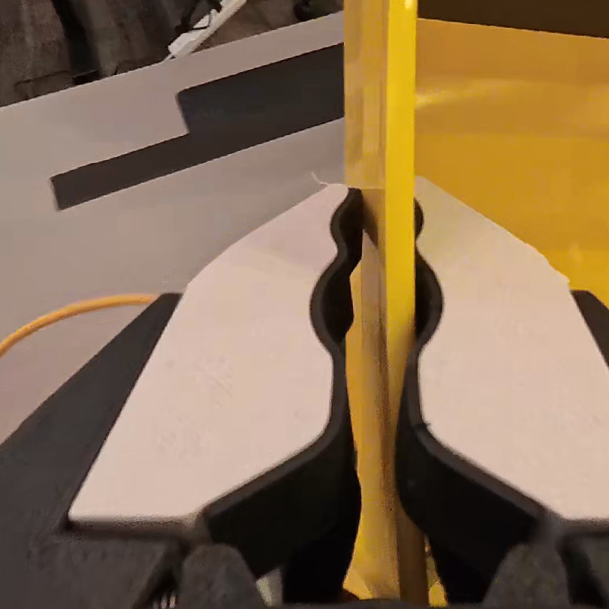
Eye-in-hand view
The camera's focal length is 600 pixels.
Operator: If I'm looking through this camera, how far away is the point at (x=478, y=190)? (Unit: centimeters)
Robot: 18.2cm
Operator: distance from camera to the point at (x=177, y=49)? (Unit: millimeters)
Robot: 1716mm
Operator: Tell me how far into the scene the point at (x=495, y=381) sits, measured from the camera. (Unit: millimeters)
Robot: 77mm
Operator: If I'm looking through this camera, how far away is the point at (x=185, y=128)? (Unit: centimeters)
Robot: 59.1cm
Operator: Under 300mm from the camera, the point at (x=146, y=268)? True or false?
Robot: false
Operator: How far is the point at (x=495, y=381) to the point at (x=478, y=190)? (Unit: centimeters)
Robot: 11.9cm
